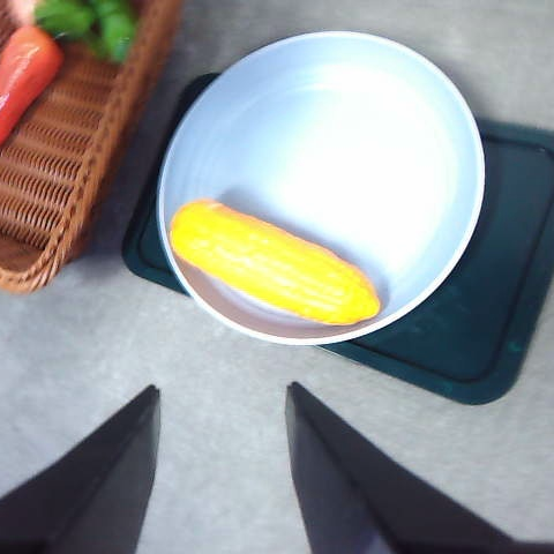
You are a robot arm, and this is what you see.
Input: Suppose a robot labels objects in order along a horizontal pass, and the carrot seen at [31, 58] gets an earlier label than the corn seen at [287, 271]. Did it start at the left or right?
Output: Left
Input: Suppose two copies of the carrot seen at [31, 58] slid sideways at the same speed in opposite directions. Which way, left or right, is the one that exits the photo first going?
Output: Left
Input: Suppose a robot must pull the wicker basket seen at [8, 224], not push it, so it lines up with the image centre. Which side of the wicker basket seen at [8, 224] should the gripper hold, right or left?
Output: Right
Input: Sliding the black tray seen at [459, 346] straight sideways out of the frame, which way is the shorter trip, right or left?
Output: Right
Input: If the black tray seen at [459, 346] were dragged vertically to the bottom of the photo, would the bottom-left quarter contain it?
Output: No
